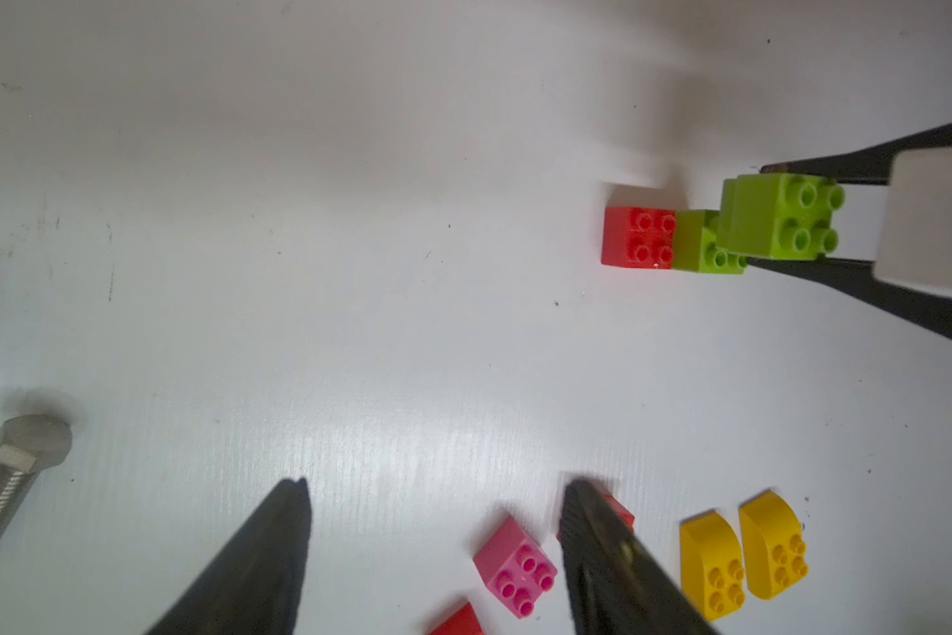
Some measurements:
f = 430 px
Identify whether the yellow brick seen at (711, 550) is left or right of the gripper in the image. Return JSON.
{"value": "right"}
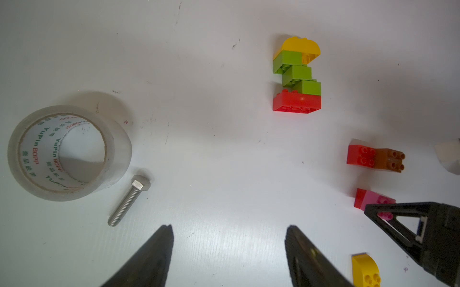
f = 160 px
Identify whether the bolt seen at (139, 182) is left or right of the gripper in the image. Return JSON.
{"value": "left"}
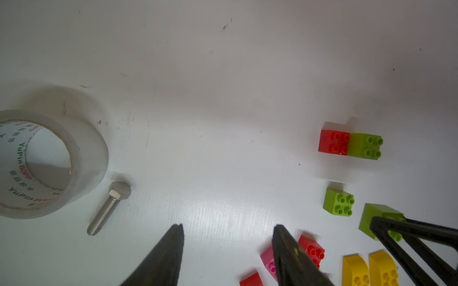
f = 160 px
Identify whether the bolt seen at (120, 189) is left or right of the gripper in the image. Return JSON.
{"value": "left"}
